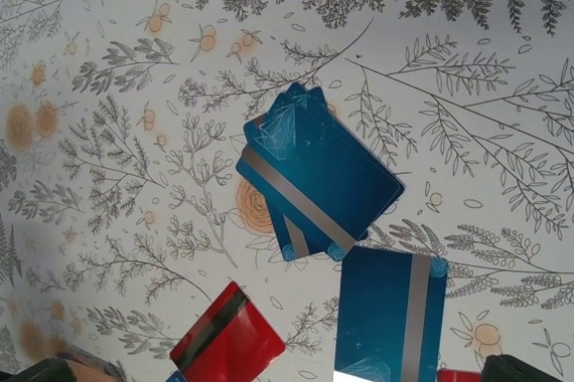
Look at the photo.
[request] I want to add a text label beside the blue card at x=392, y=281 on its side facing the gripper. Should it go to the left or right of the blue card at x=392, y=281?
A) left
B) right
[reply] A)
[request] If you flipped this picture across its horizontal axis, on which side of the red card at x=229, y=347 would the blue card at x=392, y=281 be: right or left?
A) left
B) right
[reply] B)
